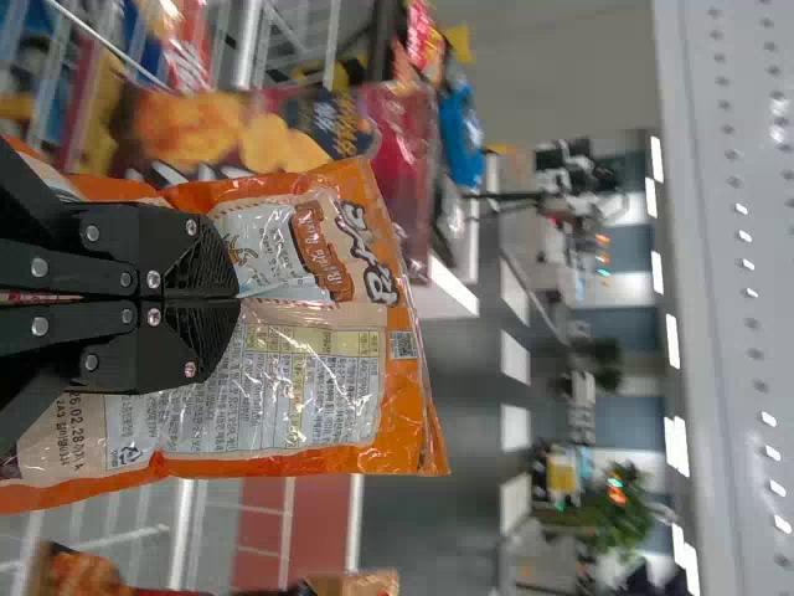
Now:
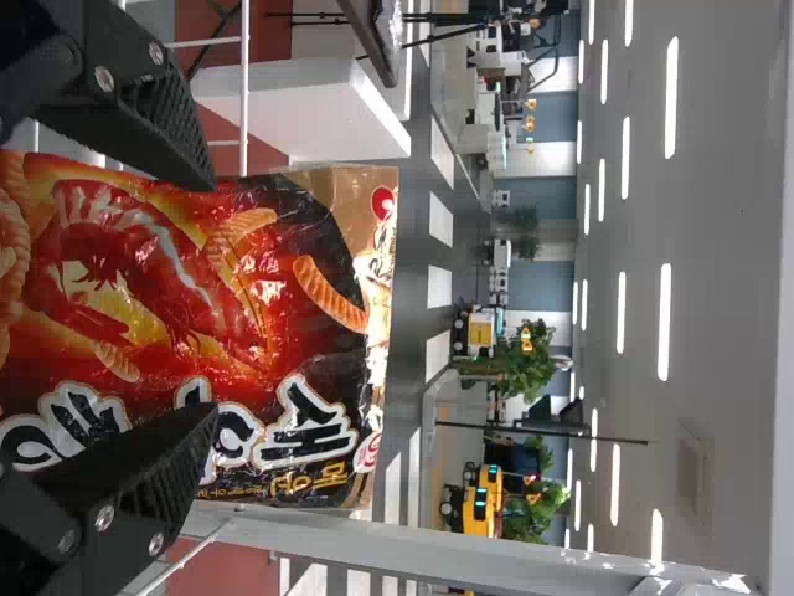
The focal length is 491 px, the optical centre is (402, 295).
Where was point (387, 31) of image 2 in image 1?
[448, 228]
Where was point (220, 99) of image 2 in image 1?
hidden
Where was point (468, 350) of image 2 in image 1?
[549, 496]
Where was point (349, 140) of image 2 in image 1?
[418, 303]
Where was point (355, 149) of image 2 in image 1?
[424, 309]
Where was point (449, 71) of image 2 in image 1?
[518, 218]
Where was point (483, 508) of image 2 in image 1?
out of view
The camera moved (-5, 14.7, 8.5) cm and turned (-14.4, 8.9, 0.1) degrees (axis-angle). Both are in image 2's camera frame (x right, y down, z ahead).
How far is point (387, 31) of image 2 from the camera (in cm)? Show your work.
Match in image 1: (448, 228)
Lens distortion: small
Without the rotation = (448, 228) rotated by (14.4, -8.9, -0.1) degrees = (371, 95)
Parallax in y = 95 - 31 = 64 px
Pixels from centre = 95 - 295 = -200 px
Depth = (focal length * move down - pixels from centre * move ahead) / parallax = (491 * 14.7 - (-200) * 8.5) / 64 = (7217.7 - (-1700)) / 64 = 8917.7 / 64 = 139.3 cm
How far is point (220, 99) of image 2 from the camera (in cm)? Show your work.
Match in image 1: hidden, so can't triangulate
Depth ≈ 173.2 cm
